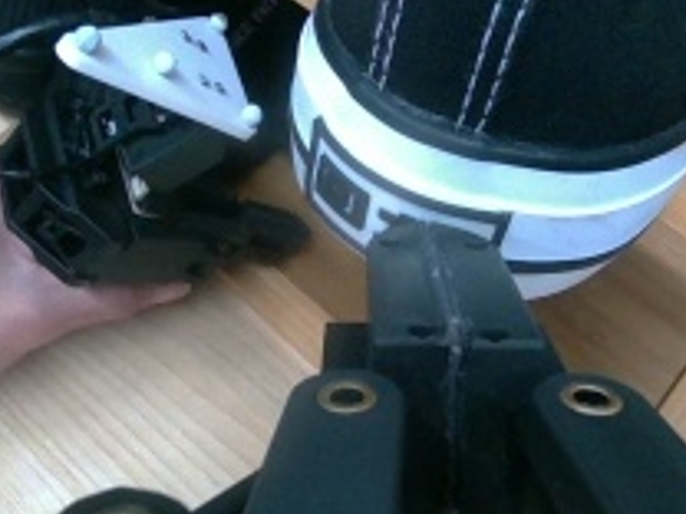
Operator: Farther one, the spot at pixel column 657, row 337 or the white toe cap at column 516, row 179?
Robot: the spot at pixel column 657, row 337
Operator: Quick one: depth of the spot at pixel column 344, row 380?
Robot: 3.0 in
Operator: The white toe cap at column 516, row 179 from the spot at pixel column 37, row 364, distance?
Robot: 10.6 in
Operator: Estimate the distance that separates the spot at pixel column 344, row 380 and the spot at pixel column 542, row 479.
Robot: 0.9 in
